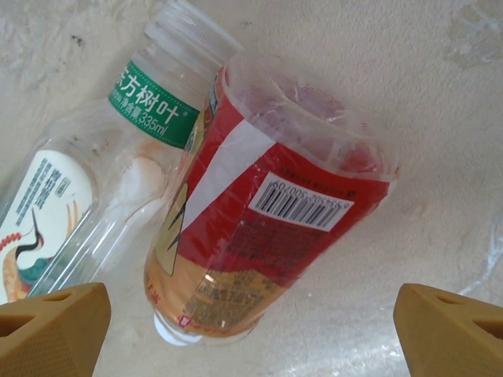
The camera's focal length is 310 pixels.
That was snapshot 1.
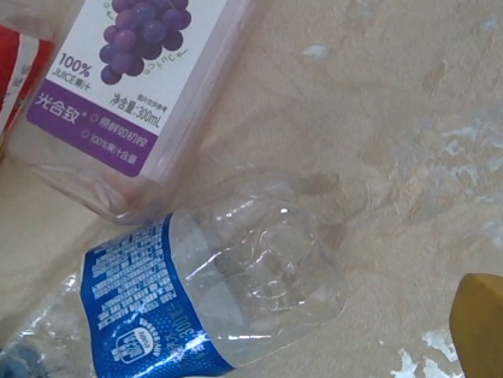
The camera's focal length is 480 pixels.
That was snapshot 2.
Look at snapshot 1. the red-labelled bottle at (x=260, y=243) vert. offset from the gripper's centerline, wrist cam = Up 2.0 centimeters.
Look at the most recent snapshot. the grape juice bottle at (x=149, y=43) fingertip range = 10.7 centimeters.
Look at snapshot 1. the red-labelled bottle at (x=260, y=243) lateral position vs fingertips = Right 0.2 centimeters.
